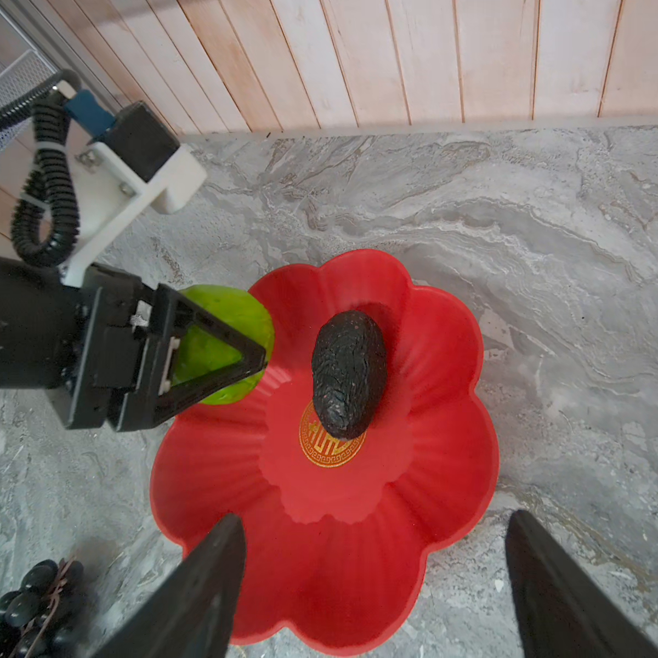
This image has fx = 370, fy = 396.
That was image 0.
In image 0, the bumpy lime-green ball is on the left.
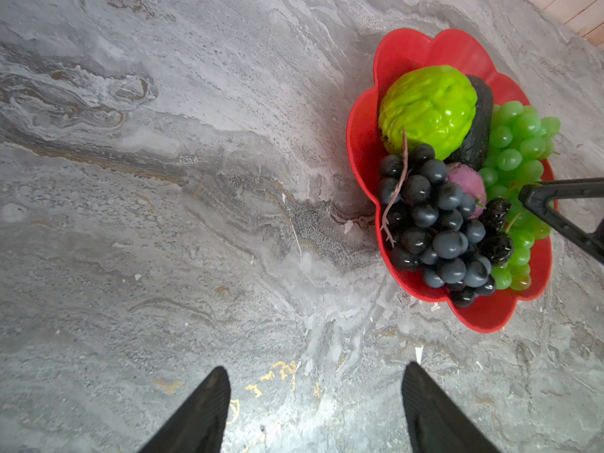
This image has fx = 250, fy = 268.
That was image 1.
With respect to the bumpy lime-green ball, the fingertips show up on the left side of the frame.
